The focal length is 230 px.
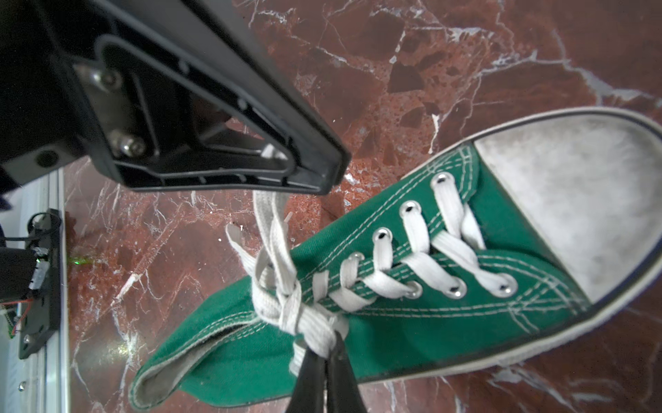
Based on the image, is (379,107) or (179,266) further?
(179,266)

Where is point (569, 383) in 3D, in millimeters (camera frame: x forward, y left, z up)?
(101, -107, -71)

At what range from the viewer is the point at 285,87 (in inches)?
2.69

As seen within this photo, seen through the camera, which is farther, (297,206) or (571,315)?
(297,206)

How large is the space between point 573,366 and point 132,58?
0.638ft

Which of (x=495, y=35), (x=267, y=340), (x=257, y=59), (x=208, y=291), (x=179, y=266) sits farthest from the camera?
(x=179, y=266)

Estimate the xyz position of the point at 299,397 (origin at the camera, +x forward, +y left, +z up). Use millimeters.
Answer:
(62, 6, -47)

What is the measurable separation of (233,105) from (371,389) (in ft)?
0.490

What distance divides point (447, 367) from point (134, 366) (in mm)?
269

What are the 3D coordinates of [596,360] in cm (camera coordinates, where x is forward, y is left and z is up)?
(10.0, -11.7, -6.1)

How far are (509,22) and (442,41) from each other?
3.9 cm

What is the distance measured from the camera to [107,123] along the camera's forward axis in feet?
0.233

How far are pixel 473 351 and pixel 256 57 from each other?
0.130 metres

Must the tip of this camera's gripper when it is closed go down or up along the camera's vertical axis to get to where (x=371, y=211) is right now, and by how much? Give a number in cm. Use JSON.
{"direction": "up", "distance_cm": 4.9}

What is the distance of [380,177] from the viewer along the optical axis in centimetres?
16.1

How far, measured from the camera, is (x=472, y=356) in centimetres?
9.8

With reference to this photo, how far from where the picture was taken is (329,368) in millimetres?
73

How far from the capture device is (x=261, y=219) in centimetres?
9.9

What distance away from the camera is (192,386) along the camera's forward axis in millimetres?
136

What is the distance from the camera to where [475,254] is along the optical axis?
9.3 centimetres

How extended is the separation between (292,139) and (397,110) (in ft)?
0.421

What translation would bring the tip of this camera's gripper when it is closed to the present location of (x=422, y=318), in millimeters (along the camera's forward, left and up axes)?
(9, -45, 5)

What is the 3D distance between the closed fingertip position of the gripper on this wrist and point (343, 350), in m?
0.017

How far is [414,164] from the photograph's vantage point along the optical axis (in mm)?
154

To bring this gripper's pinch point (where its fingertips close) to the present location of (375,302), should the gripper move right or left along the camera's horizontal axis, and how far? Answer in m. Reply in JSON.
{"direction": "right", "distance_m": 0.025}

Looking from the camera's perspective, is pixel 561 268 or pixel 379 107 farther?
pixel 379 107

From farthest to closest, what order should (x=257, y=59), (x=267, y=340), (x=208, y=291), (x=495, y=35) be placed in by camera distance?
(x=208, y=291) → (x=495, y=35) → (x=267, y=340) → (x=257, y=59)
